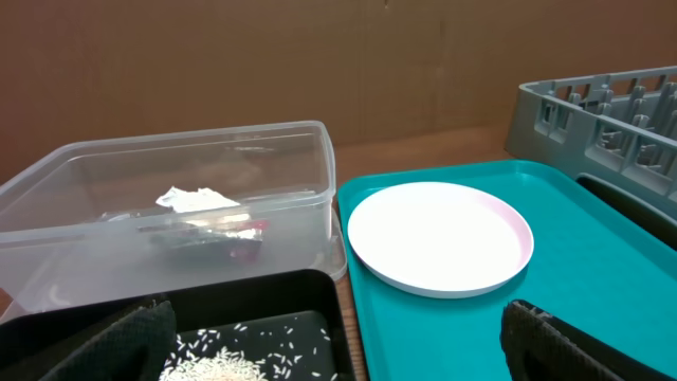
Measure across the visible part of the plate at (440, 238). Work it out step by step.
True span: about 18.1 cm
Edges: (349, 240), (532, 240)
Apparent span = 532 - 349 = 183 px
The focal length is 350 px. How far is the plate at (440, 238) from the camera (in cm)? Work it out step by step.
Depth = focal length * true span / apparent span = 350 * 18.1 / 183 = 34.6 cm
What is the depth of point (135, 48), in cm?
49.4
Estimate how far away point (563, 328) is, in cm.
7.4
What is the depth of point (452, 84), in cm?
62.1
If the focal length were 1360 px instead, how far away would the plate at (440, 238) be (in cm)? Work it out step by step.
Depth = focal length * true span / apparent span = 1360 * 18.1 / 183 = 134.5 cm
